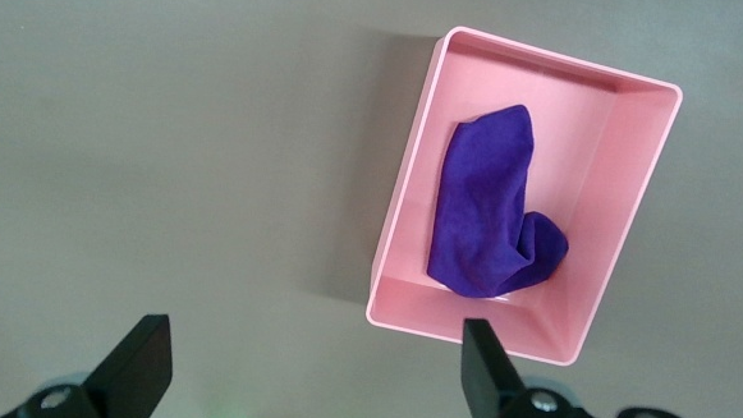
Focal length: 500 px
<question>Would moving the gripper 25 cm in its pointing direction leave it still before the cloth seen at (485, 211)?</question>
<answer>yes</answer>
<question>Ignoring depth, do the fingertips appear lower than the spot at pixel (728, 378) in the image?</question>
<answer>no</answer>
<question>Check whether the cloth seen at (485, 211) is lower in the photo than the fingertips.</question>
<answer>no</answer>
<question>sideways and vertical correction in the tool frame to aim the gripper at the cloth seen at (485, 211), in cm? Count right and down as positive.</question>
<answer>(16.7, 6.1)</answer>
